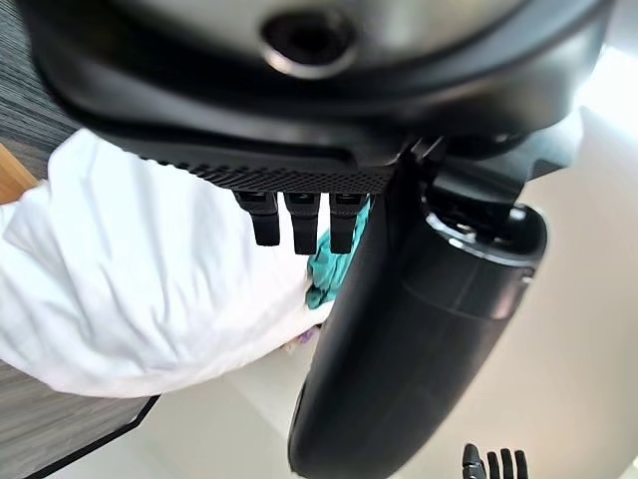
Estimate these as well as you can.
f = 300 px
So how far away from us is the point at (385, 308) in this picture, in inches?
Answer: around 2.8 inches
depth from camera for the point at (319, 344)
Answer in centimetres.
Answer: around 9.4 centimetres
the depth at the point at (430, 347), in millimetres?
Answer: around 70 millimetres
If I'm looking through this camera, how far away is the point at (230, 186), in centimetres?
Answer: around 8.8 centimetres
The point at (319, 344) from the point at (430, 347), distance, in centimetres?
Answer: around 3.7 centimetres
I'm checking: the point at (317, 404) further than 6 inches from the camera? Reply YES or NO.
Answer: NO
